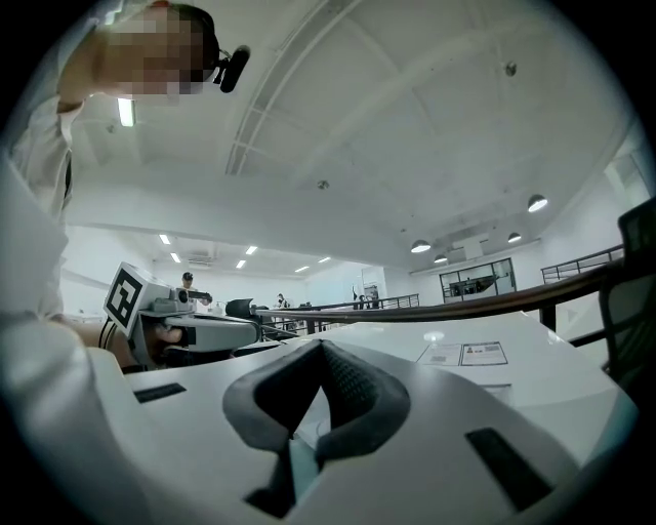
* **depth at pixel (364, 140):** 2.1 metres
* **estimated 3D distance, pixel (326, 127) to pixel (207, 157):** 1.9 metres
* **pixel (305, 152) distance from viewpoint:** 2.2 metres
* **depth at pixel (207, 157):** 1.8 metres
* **depth separation pixel (198, 236) to pixel (278, 241):** 0.8 metres
